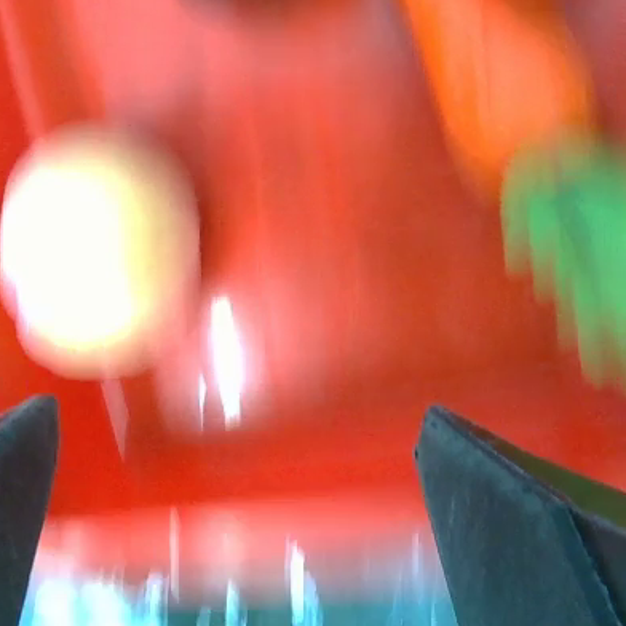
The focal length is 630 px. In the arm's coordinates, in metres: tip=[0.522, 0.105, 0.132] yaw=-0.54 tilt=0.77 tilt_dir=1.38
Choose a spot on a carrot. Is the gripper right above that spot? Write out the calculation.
Carrot: at (505, 66)
Spot straight below the gripper: (325, 339)
Error right in the picture ≈ 0.062 m
Error up in the picture ≈ 0.092 m
Picture right, in the arm's axes = (cos(yaw), sin(yaw)) = (cos(-0.54), sin(-0.54)) = (0.858, -0.514)
Picture up, in the arm's axes = (-sin(yaw), cos(yaw)) = (0.514, 0.858)
Move = error right × picture right + error up × picture up = 0.062 × (0.858, -0.514) + 0.092 × (0.514, 0.858) = (0.100, 0.047) m
Goal = tip + move = (0.522, 0.105) + (0.100, 0.047) = (0.622, 0.152) m
Distance to move = √(0.100² + 0.047²) = 0.110 m
Lined up (within 0.02 m)? 0.110 ≥ 0.02, so no
